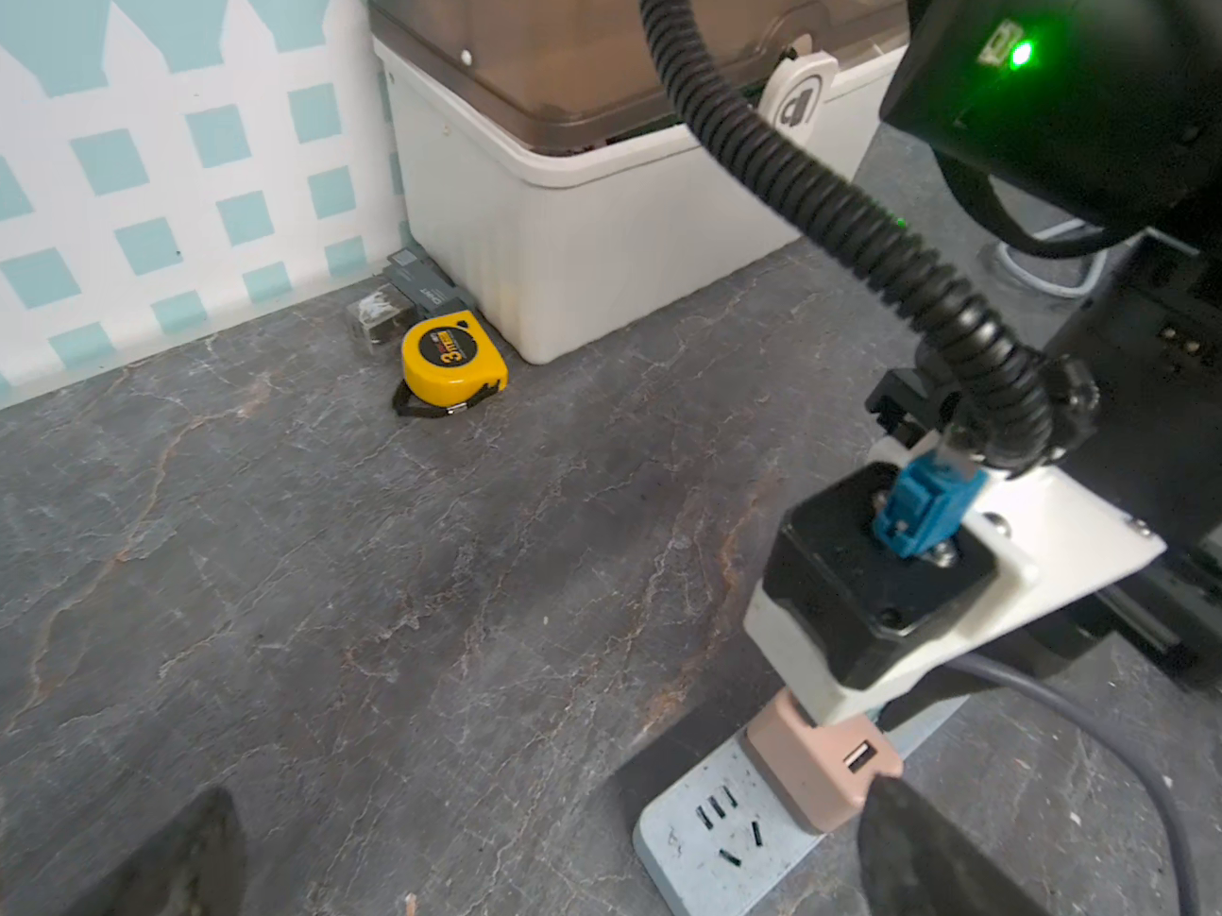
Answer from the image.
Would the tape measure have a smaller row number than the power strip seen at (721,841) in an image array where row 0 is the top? yes
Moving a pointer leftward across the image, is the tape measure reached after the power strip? yes
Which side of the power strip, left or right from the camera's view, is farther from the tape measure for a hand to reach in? right
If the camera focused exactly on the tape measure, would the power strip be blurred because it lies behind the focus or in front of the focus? in front of the focus
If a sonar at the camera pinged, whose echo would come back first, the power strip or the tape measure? the power strip
